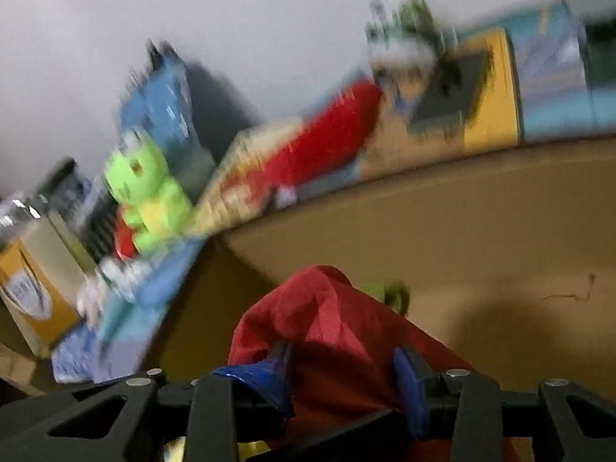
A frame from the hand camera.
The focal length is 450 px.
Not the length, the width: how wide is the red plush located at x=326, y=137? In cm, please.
7.4cm wide.

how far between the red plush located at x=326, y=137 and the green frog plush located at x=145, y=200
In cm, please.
Somewhere around 31.3cm.

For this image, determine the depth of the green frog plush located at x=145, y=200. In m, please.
I'd say 0.642m.

